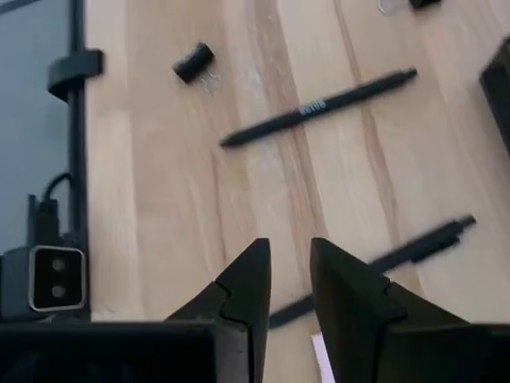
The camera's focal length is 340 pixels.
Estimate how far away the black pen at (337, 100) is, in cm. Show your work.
Physical size ≈ 14.5 cm
Edge pixels: (220, 144), (416, 71)
Size in pixels = √((416 - 220)² + (144 - 71)²) = 209 px
Depth = focal length × physical size / size in pixels = 340 × 14.5 / 209 = 23.6 cm
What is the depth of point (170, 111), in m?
0.28
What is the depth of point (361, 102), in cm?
24.0
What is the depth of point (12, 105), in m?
1.56
